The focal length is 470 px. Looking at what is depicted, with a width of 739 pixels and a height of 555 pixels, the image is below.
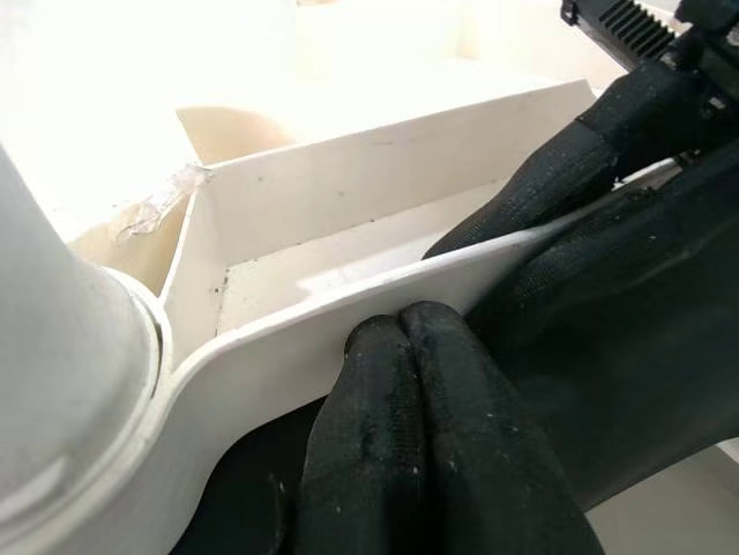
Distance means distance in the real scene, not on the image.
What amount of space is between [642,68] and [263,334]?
10.6 centimetres

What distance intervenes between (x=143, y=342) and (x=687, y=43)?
13.3 centimetres

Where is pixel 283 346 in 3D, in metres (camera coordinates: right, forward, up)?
(-0.016, 0.085, -0.013)

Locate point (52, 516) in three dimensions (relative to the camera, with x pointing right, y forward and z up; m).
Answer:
(-0.042, 0.062, -0.031)

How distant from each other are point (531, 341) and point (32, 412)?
0.307ft

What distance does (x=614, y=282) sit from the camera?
0.104 m

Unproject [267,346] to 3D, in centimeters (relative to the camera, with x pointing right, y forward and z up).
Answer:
(-1.8, 8.3, -1.2)

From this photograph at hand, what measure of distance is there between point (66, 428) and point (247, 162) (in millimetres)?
126

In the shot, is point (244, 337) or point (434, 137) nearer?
point (244, 337)

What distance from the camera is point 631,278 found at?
10.4 cm

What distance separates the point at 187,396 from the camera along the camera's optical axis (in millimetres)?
75

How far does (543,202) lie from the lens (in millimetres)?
103

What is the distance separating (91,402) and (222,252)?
0.404 feet

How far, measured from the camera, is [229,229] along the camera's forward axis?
18.6 centimetres

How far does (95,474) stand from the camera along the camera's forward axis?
0.217 ft

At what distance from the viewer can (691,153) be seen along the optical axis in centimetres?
10.9

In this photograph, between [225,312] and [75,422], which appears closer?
[75,422]

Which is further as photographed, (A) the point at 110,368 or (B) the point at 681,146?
(B) the point at 681,146

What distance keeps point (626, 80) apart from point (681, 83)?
0.011 metres

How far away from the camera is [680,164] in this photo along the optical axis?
116 mm

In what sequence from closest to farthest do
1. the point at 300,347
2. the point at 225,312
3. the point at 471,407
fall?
the point at 471,407 → the point at 300,347 → the point at 225,312

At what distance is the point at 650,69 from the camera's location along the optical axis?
0.109 m

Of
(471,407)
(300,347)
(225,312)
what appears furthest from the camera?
(225,312)
